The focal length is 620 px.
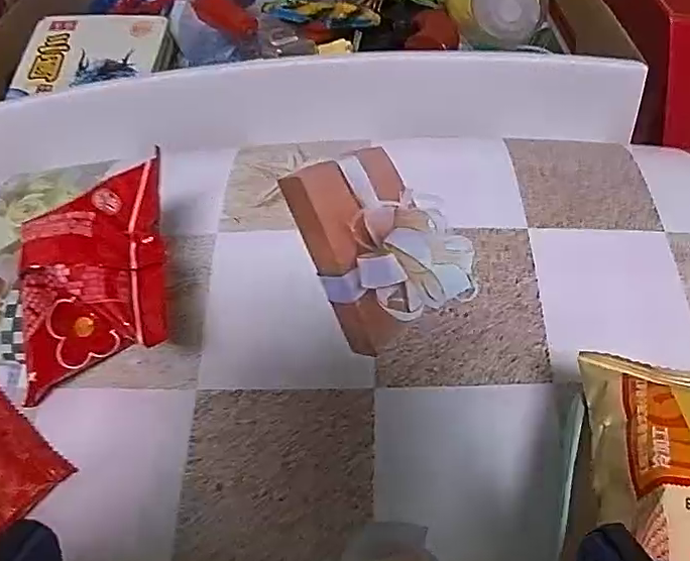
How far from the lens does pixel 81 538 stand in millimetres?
174

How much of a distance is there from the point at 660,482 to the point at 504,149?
0.18 meters

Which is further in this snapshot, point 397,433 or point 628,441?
point 397,433

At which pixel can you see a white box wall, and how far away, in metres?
[272, 107], 0.287 metres

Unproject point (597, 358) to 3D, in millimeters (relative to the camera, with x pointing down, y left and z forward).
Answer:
(20, -70, 161)

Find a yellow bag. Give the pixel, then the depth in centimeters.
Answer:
(686, 470), 11.9 centimeters

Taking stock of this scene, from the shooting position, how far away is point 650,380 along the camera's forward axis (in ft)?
0.48

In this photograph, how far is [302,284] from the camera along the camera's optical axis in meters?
0.23

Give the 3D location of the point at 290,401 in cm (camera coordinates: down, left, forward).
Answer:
(4.0, 1.8, 20.4)

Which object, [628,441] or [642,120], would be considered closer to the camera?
[628,441]

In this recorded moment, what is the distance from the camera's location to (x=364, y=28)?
420 mm

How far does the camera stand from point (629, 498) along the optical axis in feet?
0.42

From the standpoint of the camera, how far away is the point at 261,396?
205mm

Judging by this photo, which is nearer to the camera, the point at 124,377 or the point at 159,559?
the point at 159,559

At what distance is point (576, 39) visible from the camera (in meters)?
0.37

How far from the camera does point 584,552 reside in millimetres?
96

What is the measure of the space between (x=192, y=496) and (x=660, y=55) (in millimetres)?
336

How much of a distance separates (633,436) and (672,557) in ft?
0.11

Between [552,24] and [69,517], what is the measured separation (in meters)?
0.43

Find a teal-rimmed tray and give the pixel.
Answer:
(565, 541)
